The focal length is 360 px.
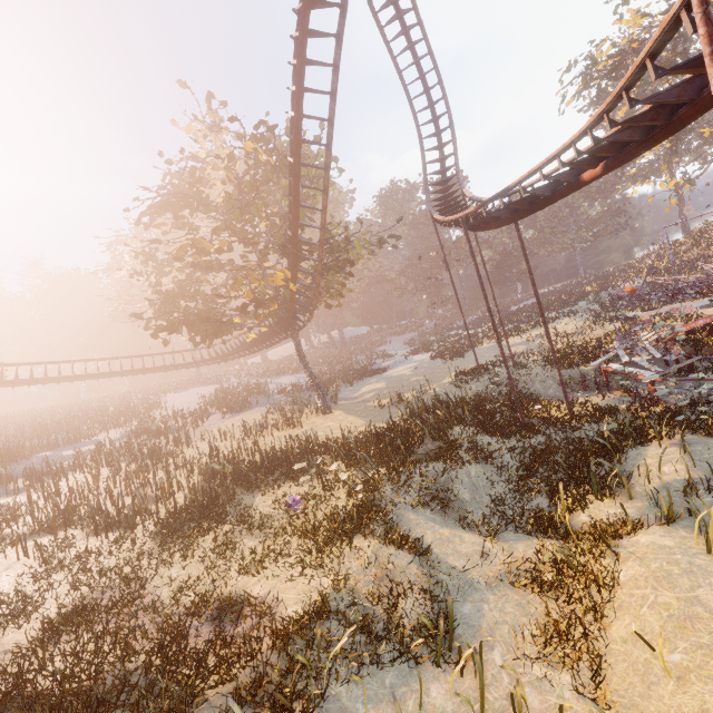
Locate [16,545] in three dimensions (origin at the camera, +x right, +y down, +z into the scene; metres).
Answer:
(-11.33, 6.29, 11.87)

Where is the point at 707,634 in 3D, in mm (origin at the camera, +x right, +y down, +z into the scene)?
(5669, 4483, 5750)

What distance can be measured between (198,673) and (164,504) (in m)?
8.73

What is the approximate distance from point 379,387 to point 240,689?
83.2 ft

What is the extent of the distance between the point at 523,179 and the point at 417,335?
5091cm

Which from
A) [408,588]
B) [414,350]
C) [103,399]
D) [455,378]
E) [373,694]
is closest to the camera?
[373,694]

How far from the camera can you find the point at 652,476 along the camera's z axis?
34.6 ft

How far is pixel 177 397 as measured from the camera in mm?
43812

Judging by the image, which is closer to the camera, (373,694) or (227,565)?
(373,694)

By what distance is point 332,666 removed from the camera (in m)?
6.57

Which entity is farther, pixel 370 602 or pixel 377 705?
pixel 370 602

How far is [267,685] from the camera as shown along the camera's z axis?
634 centimetres

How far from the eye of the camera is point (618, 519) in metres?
8.66

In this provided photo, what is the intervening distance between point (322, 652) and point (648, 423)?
1346cm

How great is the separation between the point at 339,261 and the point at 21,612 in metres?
20.0

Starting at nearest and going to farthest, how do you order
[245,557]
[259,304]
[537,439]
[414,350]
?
[245,557]
[537,439]
[259,304]
[414,350]

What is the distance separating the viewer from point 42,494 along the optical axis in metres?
15.8

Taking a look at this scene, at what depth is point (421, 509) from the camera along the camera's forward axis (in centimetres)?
1094

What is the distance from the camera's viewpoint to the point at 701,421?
1262 cm

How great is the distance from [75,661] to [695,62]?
627 inches

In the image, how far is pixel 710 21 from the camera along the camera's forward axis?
15.5 ft

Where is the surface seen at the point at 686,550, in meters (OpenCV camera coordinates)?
(6.80, 4.00, 7.34)
